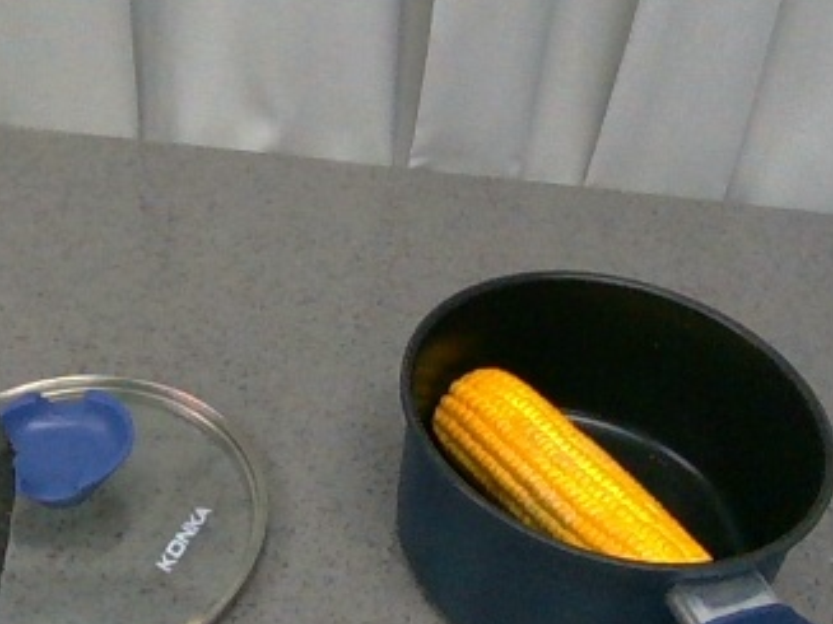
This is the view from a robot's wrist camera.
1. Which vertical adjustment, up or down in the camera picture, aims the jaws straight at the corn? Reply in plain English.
Down from the camera's view.
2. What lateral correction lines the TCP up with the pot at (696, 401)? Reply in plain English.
It comes to 0.158 m to the right.
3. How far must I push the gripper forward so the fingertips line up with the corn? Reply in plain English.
The corn is 0.236 m ahead.
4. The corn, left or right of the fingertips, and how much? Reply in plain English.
Just about 0.071 m to the right.
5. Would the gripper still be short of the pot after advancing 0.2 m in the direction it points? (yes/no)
Yes
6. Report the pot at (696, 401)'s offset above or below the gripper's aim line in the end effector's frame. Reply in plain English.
It's 0.224 m down.
